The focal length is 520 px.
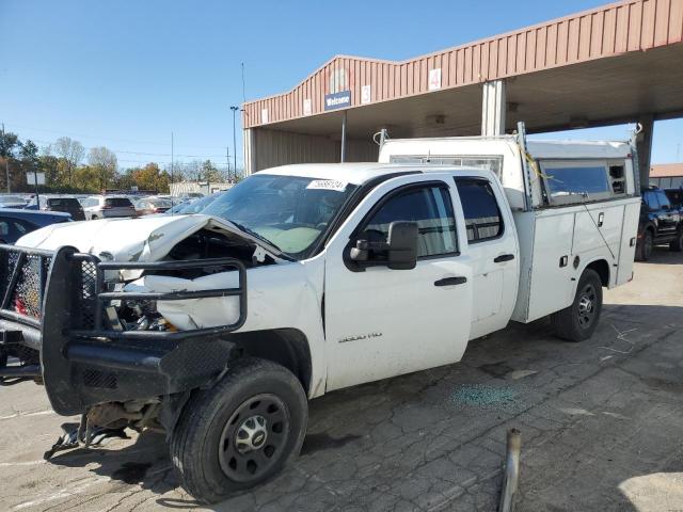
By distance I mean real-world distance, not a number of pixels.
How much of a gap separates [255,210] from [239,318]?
1373 millimetres

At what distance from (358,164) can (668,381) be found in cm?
356

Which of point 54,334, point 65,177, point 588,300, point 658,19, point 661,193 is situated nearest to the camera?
point 54,334

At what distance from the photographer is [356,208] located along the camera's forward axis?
3.53m

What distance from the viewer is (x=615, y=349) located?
592 cm

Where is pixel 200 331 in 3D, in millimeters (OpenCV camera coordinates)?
(-723, 385, 2682)

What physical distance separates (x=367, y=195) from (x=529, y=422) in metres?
2.16

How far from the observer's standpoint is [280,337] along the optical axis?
10.8 ft

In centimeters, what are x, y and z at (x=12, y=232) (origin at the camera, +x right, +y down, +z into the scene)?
(-569, -42, 906)

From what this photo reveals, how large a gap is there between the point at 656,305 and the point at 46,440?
842 centimetres

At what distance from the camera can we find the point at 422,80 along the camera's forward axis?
14609 millimetres

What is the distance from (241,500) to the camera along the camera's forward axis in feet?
9.76

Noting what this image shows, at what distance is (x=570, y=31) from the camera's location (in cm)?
1104

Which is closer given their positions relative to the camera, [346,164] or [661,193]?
[346,164]

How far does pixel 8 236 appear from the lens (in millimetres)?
9023

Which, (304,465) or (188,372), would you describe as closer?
(188,372)

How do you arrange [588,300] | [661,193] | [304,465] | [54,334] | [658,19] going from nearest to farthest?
[54,334] → [304,465] → [588,300] → [658,19] → [661,193]

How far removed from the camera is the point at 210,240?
3.61 meters

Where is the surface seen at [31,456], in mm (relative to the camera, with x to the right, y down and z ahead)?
(-2089, 1348, 3531)

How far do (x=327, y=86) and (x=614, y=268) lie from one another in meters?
13.6

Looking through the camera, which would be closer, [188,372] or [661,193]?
[188,372]

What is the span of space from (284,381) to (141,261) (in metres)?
1.05

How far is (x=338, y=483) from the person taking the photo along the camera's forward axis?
318cm
